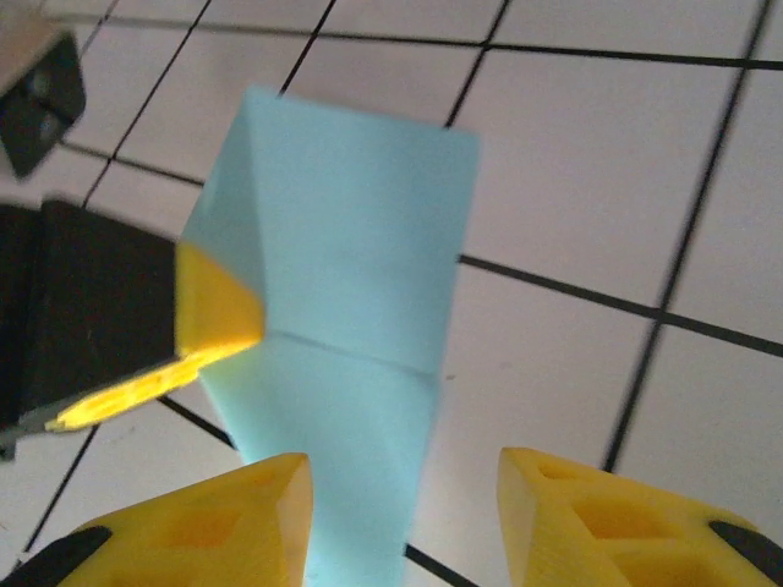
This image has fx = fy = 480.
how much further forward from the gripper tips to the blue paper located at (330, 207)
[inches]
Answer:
About 6 inches
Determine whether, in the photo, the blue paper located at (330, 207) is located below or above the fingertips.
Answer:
Above
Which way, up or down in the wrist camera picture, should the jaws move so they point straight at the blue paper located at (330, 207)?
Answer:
Up
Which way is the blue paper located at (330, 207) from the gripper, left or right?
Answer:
Left
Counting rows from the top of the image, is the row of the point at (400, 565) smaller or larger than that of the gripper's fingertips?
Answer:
Larger
